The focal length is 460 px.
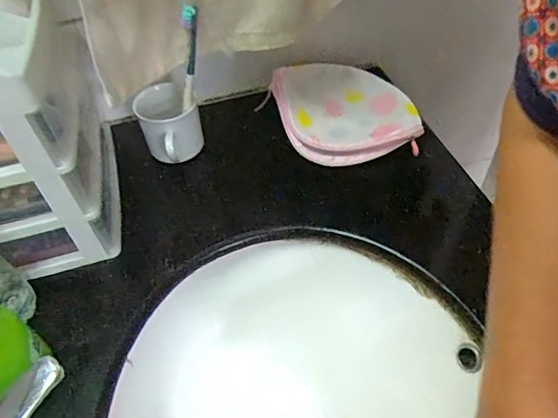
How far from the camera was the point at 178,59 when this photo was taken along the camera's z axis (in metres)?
0.529

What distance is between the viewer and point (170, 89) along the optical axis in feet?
2.021

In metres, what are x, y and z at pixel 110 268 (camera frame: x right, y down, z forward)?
(-0.186, 0.066, 0.511)

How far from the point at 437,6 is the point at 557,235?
558 mm

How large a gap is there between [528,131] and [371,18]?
441 mm

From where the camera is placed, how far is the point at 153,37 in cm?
49.8

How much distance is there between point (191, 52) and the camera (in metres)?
0.527

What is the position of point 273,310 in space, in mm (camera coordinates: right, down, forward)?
(-7, 128, 581)

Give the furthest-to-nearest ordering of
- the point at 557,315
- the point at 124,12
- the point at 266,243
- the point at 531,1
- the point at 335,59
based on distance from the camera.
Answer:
the point at 335,59 > the point at 266,243 > the point at 124,12 > the point at 557,315 > the point at 531,1

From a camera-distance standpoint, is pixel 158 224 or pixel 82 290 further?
pixel 158 224

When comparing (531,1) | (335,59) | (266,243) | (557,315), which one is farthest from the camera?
(335,59)

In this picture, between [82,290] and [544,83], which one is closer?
[544,83]

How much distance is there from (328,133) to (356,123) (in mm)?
43

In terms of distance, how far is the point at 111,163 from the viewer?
23.11 inches

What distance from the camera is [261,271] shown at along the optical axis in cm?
58.2

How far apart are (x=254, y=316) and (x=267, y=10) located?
0.355m

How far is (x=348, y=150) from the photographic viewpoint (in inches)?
23.08

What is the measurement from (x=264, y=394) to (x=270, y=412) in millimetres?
21

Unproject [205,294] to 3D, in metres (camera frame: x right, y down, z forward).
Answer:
(-0.090, 0.104, 0.565)

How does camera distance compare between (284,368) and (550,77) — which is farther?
(284,368)

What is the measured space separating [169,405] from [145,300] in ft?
0.431

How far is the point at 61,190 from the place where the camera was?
16.80 inches

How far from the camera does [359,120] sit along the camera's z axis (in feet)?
2.040
